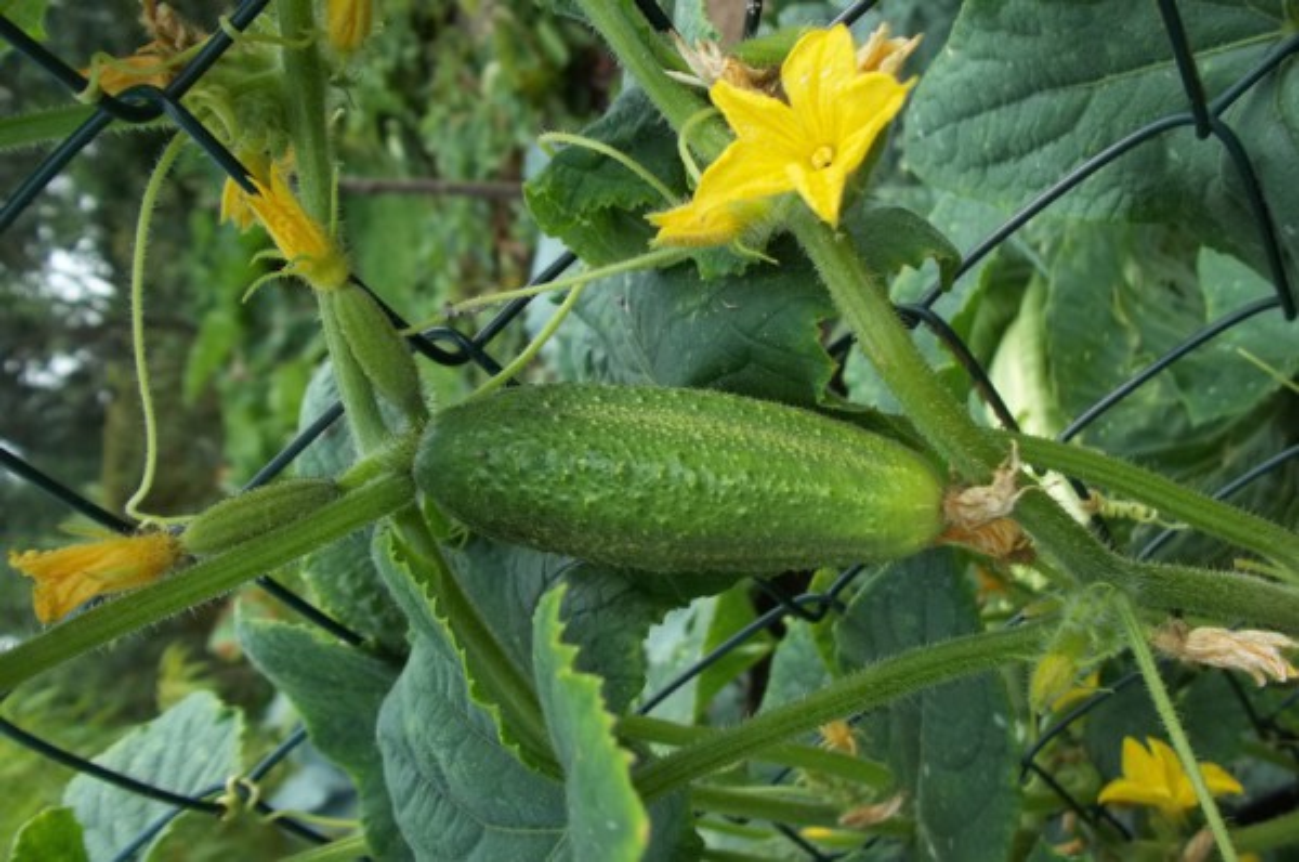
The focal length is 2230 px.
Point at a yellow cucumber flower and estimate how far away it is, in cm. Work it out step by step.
Pixel: (789, 139)
Edges: (657, 243), (884, 72)
Size in pixels = √((884 - 657)² + (243 - 72)²) = 284 px
True size ≈ 5.1 cm
Distance = focal length · true size / size in pixels = 2230 · 5.1 / 284 = 40.0 cm
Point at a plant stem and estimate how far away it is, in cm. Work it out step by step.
Pixel: (841, 702)
Edges: (633, 780), (1040, 624)
Size in pixels = √((1040 - 633)² + (780 - 624)²) = 436 px
True size ≈ 8.5 cm
Distance = focal length · true size / size in pixels = 2230 · 8.5 / 436 = 43.5 cm
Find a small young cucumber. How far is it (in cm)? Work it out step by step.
Pixel: (676, 479)
Edges: (416, 458), (940, 505)
Size in pixels = √((940 - 416)² + (505 - 458)²) = 526 px
True size ≈ 9.9 cm
Distance = focal length · true size / size in pixels = 2230 · 9.9 / 526 = 42.0 cm
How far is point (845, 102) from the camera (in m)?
0.39
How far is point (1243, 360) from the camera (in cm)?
61.6
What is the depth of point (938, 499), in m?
0.42
